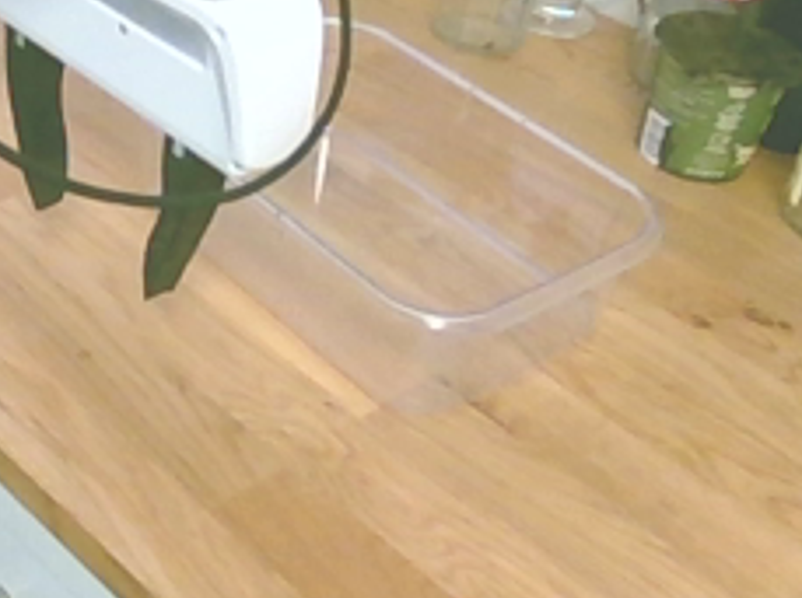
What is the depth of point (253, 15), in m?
0.500
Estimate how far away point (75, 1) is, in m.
0.573
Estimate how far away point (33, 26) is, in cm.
60.1
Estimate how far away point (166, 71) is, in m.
0.546
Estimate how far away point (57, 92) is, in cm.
63.9
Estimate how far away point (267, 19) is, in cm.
50.4
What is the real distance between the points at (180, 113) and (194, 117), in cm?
0.8
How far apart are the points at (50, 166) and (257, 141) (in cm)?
16.8
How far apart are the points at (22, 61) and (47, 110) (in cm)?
2.5
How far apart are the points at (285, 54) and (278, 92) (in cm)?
1.5
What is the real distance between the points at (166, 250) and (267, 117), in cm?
10.3
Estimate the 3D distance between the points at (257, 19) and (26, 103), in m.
0.175
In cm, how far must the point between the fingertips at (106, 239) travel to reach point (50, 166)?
4.6
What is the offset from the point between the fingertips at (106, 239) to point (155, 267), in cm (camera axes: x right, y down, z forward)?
2.5, 1.4, -4.1
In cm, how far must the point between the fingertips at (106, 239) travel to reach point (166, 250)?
6.1
